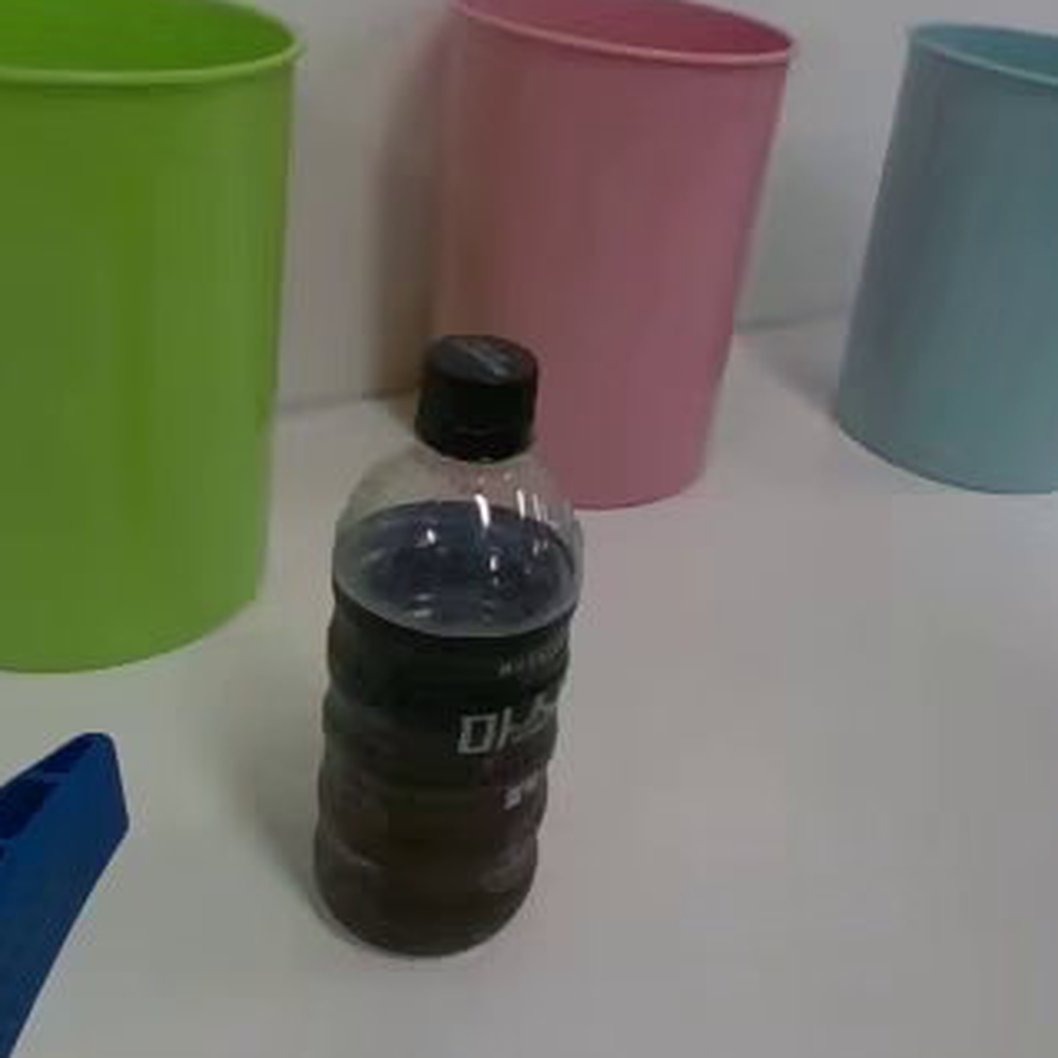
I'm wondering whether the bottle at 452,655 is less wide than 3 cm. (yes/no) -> No.
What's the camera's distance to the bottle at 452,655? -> ~33.5 cm.
